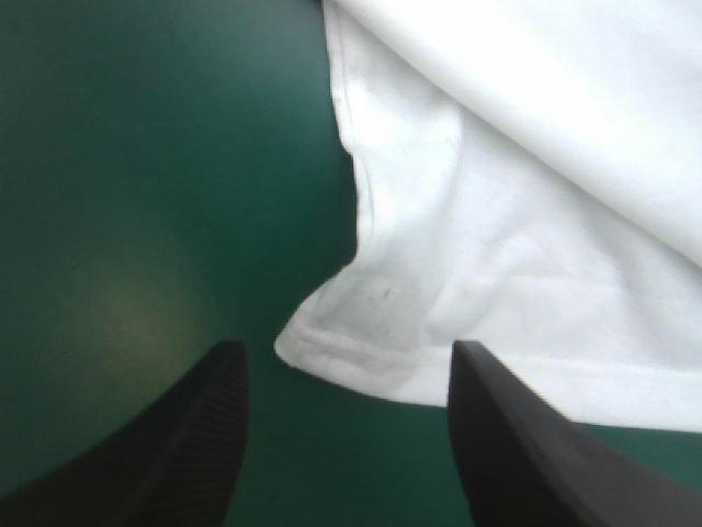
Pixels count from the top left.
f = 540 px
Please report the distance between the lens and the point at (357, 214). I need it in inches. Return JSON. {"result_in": 7.2}
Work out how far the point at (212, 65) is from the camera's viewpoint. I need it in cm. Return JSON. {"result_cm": 17.2}
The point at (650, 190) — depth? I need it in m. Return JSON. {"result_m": 0.184}
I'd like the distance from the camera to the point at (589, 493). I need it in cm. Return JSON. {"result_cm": 6.5}
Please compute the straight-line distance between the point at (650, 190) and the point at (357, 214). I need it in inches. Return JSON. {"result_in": 3.9}
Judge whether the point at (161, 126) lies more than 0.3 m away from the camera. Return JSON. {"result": false}
